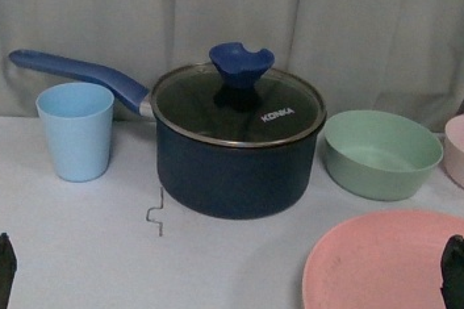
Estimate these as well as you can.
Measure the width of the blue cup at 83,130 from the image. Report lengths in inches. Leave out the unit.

2.5

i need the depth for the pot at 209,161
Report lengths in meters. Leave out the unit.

0.466

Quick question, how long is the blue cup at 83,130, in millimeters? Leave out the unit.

102

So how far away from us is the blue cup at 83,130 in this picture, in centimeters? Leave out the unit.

50.6

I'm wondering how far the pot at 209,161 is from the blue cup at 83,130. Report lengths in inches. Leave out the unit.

5.0

